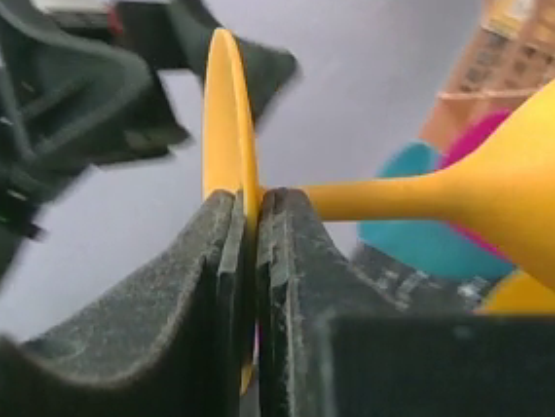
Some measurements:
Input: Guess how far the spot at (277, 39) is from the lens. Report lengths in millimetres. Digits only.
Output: 899
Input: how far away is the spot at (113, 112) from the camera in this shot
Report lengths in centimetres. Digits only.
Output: 34.8
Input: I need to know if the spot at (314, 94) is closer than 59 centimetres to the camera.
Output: no
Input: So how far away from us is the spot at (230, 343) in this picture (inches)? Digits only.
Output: 4.2
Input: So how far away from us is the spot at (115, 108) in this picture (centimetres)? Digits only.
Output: 34.7
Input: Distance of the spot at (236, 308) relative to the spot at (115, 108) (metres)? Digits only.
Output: 0.253
